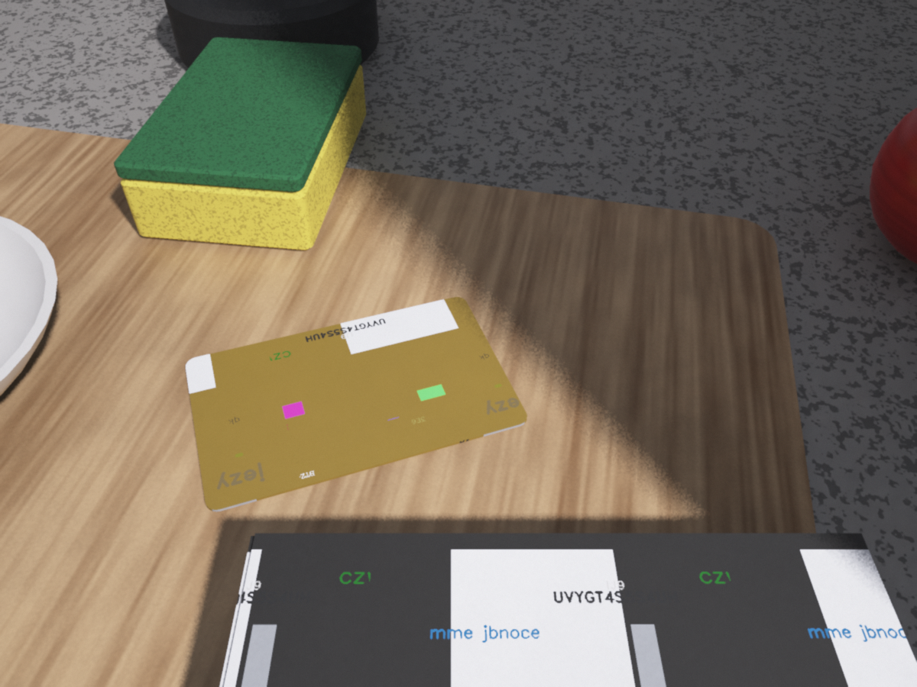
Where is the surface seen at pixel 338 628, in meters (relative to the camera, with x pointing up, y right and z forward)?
(-0.051, -0.021, 0.134)

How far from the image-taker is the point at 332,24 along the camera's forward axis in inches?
12.64

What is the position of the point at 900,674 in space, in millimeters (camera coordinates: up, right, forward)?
(-57, 76, 130)

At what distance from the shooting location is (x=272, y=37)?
0.314 m

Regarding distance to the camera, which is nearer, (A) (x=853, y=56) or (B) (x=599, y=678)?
(B) (x=599, y=678)

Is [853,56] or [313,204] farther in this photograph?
[853,56]

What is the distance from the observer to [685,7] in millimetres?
404

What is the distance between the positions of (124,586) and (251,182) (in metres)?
0.124

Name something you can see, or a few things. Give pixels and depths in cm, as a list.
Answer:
- sponge (247,144): 24.6 cm

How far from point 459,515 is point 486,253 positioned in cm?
10.2

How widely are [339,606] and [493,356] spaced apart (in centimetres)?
10.0

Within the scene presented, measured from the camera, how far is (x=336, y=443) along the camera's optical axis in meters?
0.198

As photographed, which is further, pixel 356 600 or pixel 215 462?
pixel 215 462

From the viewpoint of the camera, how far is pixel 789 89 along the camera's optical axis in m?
0.341

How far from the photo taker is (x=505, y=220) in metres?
0.269

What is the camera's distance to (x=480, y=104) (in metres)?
0.328

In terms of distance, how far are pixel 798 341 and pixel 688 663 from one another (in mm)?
130

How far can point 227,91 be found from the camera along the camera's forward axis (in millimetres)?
270
